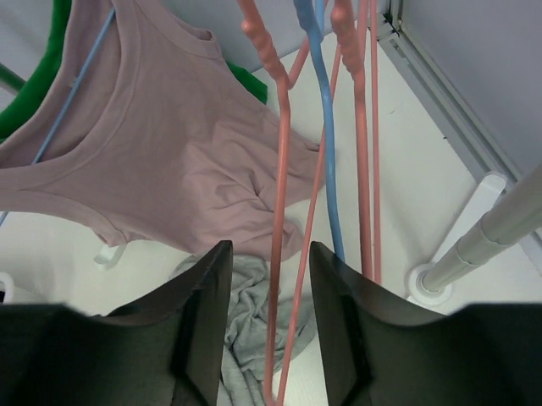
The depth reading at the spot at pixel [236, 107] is 54.9 cm.
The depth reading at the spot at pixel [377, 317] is 6.7 cm.
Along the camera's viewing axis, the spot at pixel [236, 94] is 53.1 cm out.
